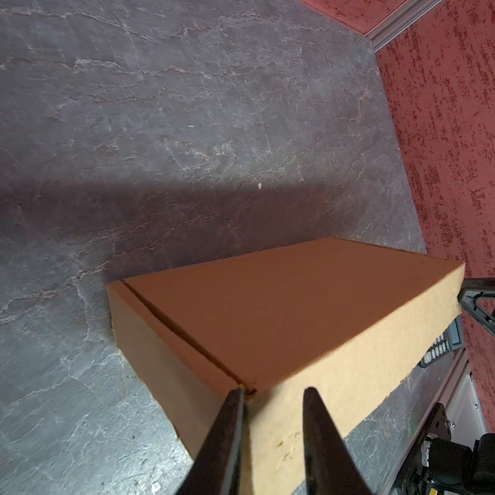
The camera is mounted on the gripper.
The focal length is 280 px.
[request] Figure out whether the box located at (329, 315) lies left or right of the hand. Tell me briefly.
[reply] In this image, the box located at (329, 315) sits on the gripper's right.
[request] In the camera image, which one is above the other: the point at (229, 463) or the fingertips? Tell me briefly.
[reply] The fingertips appear above the point at (229, 463) in the camera image.
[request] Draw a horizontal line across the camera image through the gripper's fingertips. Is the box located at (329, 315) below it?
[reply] No.
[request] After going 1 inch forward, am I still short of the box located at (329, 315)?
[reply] Yes.
